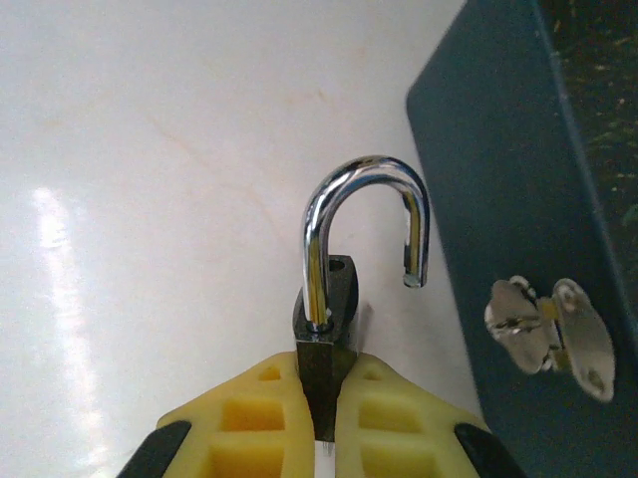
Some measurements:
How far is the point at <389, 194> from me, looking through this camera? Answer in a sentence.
The depth is 139 millimetres.
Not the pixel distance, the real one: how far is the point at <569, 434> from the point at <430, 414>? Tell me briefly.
Around 42 millimetres.
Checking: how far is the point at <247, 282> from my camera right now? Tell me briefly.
Maybe 132 millimetres.
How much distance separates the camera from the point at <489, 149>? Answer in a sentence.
The point at <489, 149> sits about 90 millimetres away.
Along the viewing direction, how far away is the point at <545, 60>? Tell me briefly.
About 68 millimetres from the camera.
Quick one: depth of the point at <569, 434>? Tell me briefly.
About 84 millimetres from the camera.
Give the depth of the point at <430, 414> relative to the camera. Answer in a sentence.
That's 67 millimetres.
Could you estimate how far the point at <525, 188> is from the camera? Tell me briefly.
81 millimetres or so.
